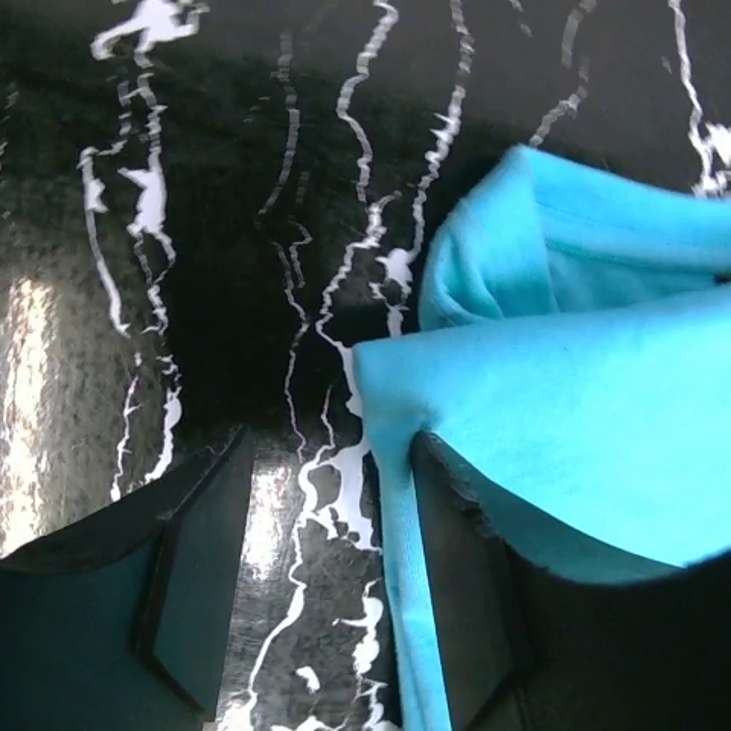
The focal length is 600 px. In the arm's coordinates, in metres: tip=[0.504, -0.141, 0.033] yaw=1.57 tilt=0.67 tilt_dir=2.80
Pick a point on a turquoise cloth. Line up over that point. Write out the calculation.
Turquoise cloth: pixel (637, 396)
Where the gripper would land: (316, 424)
Offset right in the picture ≈ 0.080 m
Offset up in the picture ≈ 0.012 m
Picture right, in the arm's axes = (cos(yaw), sin(yaw)) = (cos(1.57), sin(1.57)) = (0.001, 1.000)
Picture up, in the arm's axes = (-sin(yaw), cos(yaw)) = (-1.000, 0.001)
Move = offset right × picture right + offset up × picture up = 0.080 × (0.001, 1.000) + 0.012 × (-1.000, 0.001) = (-0.012, 0.080) m
New position = tip + move = (0.504, -0.141) + (-0.012, 0.080) = (0.492, -0.061) m
Distance to move = √((-0.012)² + 0.080²) = 0.081 m
Lined up to begin with (within 0.02 m)? 0.081 ≥ 0.02, so no
